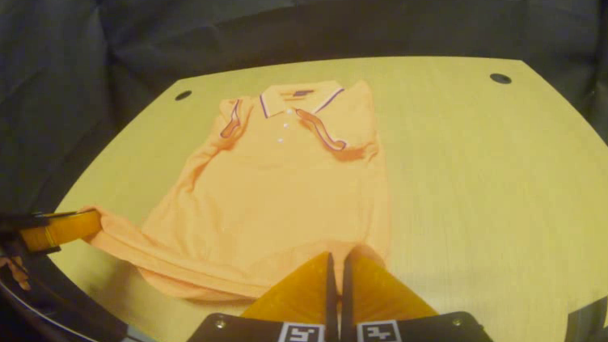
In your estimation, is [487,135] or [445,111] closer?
[487,135]

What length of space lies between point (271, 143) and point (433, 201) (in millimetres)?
258

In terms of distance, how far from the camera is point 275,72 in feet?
2.120

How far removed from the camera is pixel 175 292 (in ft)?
0.697

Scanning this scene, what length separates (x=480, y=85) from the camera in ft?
1.392

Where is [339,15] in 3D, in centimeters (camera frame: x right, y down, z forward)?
(8.3, -45.9, 56.1)

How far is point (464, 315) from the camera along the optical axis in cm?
6.5

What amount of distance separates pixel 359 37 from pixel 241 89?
1.154ft

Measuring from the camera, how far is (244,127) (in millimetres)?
446

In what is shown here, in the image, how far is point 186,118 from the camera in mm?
541

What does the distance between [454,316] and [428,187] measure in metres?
0.245

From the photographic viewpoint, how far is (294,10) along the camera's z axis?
56.9cm

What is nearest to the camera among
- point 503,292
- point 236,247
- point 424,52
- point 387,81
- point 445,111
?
point 503,292

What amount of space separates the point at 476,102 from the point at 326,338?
0.490m

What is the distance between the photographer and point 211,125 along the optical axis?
19.29 inches

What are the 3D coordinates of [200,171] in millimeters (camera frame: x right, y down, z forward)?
(-160, 5, 377)

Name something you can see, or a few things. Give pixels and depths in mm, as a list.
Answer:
- black cloth wall (344, 6): 541 mm

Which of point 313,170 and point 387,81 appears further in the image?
point 387,81
